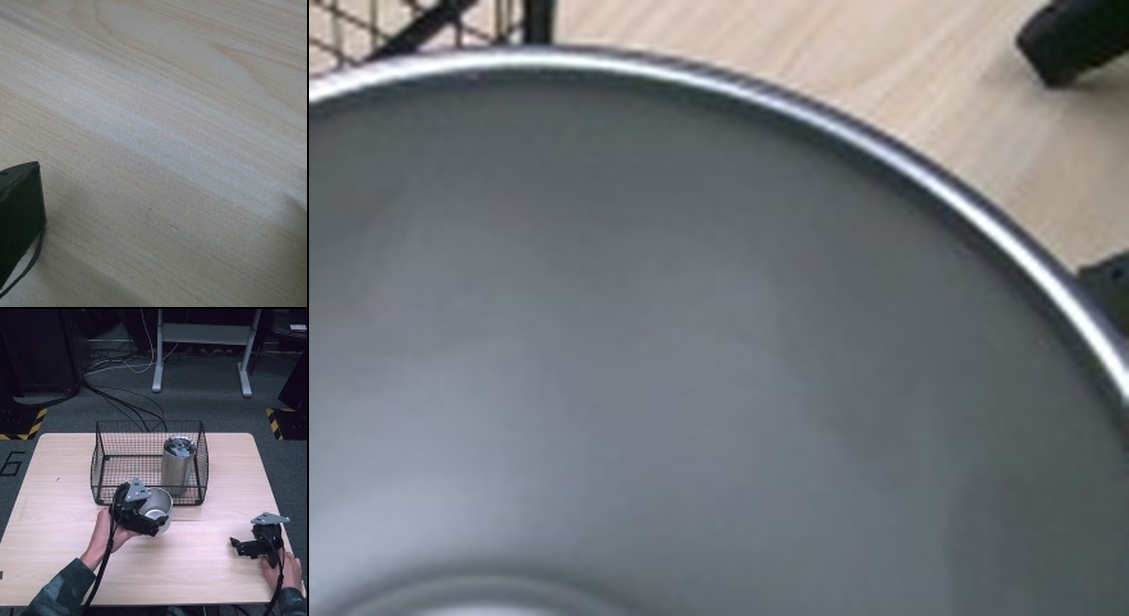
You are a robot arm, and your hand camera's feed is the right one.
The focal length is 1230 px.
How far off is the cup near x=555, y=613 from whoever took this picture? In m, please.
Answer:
Roughly 0.123 m
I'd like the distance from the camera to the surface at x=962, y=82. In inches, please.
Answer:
Roughly 15.7 in
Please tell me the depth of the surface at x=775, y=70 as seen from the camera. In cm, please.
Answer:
Roughly 39.1 cm
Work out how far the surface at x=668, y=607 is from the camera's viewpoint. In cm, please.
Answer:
Roughly 12.0 cm
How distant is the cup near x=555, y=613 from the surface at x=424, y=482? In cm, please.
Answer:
Roughly 2.0 cm
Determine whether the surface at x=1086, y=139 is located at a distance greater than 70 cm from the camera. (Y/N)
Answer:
N
